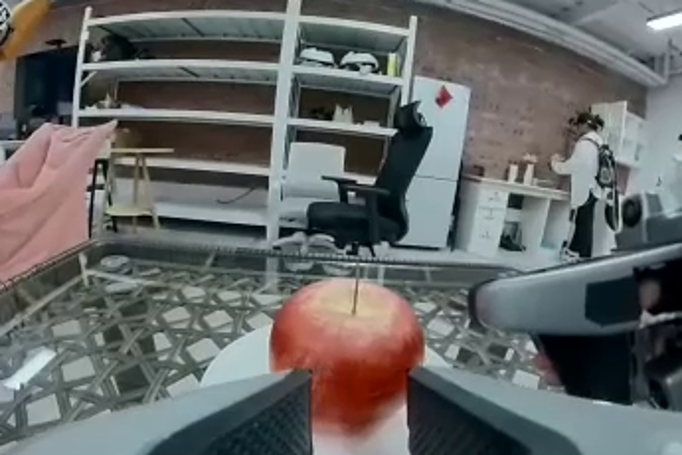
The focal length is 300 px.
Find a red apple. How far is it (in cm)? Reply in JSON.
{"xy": [360, 345], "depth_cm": 12.4}
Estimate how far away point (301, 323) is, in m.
0.133
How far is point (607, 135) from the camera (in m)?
3.079
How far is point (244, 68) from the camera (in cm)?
224.3
